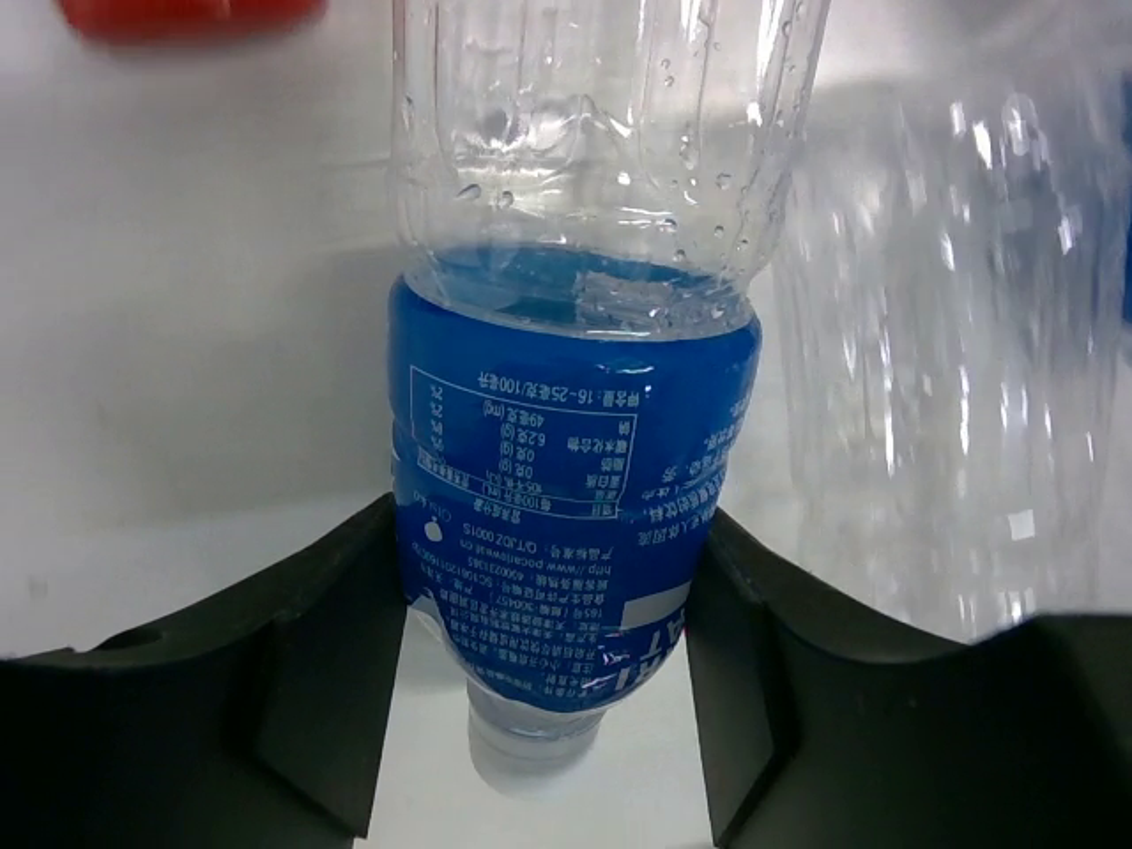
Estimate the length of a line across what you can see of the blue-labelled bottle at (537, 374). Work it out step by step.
Physical span ≈ 5.7 cm
Edge pixels: (390, 372), (753, 379)
Span in pixels = √((753 − 390)² + (379 − 372)²) = 363 px
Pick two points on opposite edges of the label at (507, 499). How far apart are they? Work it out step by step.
Physical span ≈ 5.3 cm
Edge pixels: (395, 487), (710, 522)
Span in pixels = √((710 − 395)² + (522 − 487)²) = 317 px
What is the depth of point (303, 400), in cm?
15.4
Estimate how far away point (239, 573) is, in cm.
16.6
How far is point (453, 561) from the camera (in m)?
0.11
